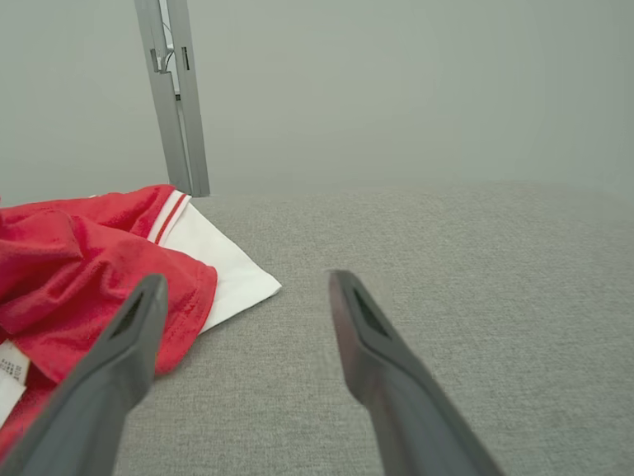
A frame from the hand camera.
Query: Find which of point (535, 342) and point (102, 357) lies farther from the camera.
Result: Point (535, 342)
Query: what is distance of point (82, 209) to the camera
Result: 30.5 cm
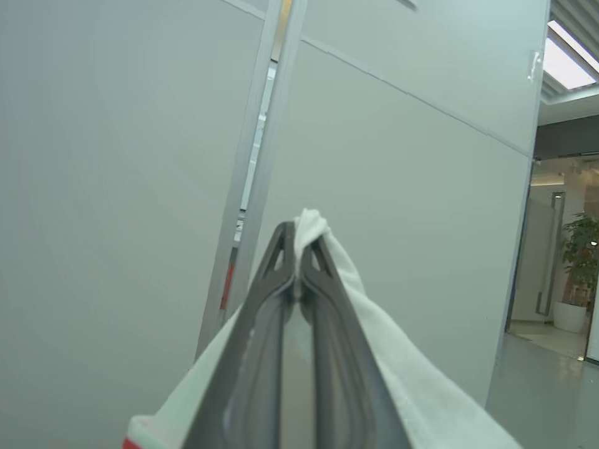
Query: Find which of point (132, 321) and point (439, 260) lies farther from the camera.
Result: Point (439, 260)
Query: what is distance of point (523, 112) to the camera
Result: 94.4 cm
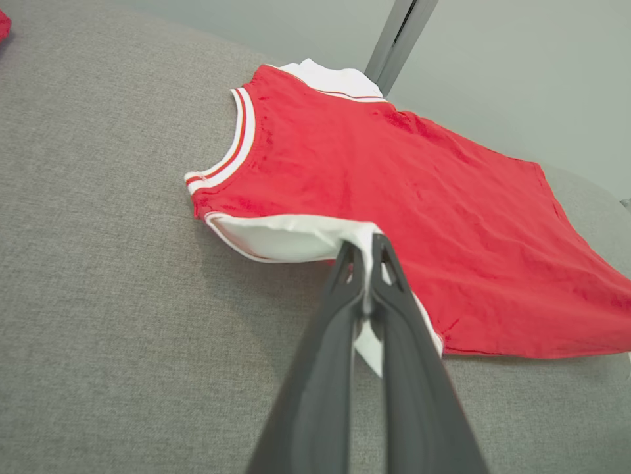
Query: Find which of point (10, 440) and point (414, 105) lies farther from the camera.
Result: Point (414, 105)
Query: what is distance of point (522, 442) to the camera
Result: 21.7 cm
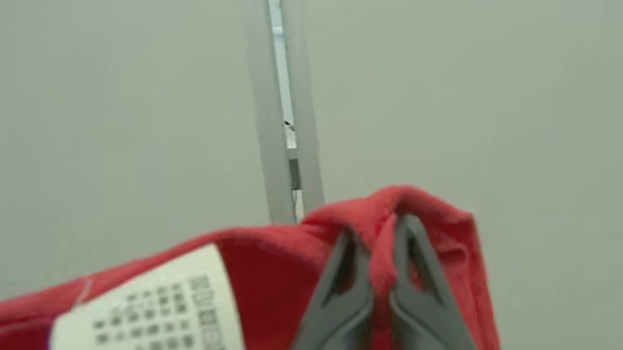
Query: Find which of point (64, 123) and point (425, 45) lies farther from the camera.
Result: Point (64, 123)
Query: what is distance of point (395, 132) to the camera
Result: 68.9 cm
